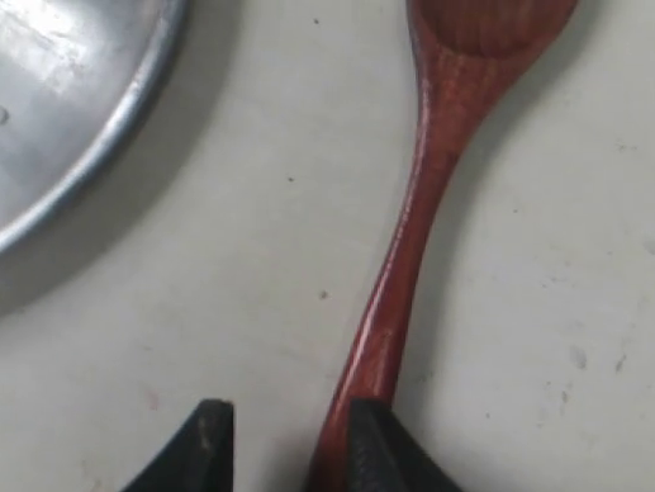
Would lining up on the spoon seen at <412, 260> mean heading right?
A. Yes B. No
A

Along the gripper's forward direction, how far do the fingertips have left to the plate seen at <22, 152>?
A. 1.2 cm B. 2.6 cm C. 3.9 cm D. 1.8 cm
C

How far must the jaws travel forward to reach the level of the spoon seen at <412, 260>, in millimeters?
16 mm.

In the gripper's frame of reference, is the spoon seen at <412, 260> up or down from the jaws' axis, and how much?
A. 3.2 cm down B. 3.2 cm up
B

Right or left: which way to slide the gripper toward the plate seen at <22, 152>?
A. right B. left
B

